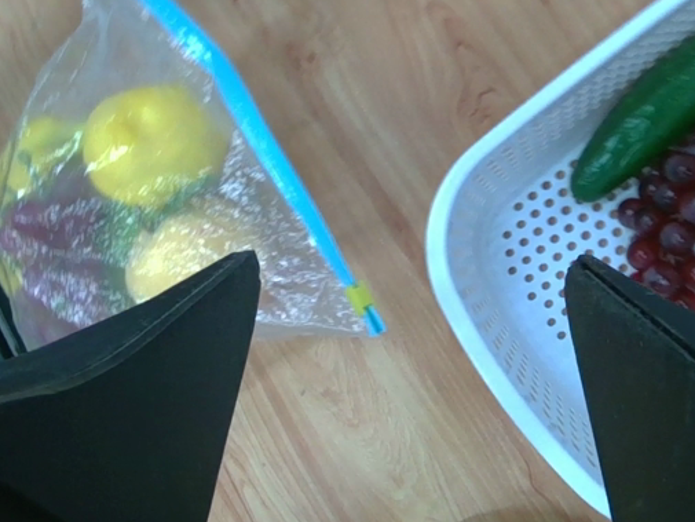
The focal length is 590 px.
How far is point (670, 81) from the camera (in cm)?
36.2
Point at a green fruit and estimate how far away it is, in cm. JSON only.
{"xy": [672, 95], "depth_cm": 36.1}
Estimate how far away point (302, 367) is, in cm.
41.8
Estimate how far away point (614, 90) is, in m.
0.377
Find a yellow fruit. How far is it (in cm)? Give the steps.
Position in the image: (156, 142)
Edges: (83, 146), (227, 146)
Span in the image = 227 − 83 = 144 px
True span ≈ 8.1 cm
Distance = focal length × true span ÷ span in the image = 590 × 8.1 ÷ 144 = 33.2 cm
